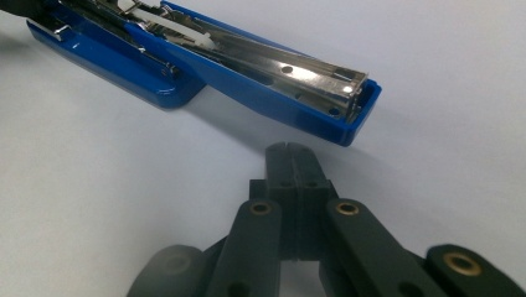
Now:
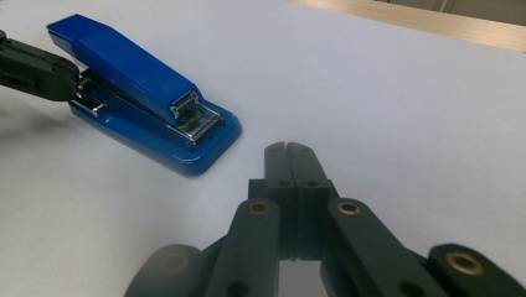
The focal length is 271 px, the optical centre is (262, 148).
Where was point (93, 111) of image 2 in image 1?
[55, 34]
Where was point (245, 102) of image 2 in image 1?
hidden
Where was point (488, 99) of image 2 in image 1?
[512, 33]
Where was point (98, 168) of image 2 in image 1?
[65, 99]
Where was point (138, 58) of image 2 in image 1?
out of view
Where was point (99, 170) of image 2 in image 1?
[67, 101]
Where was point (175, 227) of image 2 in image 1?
[150, 162]
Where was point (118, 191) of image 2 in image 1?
[87, 124]
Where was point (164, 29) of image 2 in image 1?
out of view
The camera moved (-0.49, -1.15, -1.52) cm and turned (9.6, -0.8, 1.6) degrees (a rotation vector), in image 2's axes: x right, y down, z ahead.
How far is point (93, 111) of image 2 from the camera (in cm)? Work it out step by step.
In image 1: (55, 34)
Lens distortion: small
Corrected for the turn = (55, 34) rotated by (-9.6, 0.8, -1.6) degrees = (69, 91)
Disparity in x = 69 - 93 = -24 px
Pixels from centre = 69 - 262 = -193 px
Depth = (focal length * move right - pixels from centre * move ahead) / disparity = (271 * (-0.49) - (-193) * (-1.52)) / (-24) = (-132.79 - 293.36) / (-24) = -426.15 / (-24) = 17.8 cm
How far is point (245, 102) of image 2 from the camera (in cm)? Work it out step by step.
In image 1: hidden, so can't triangulate
Estimated depth: about 19.6 cm
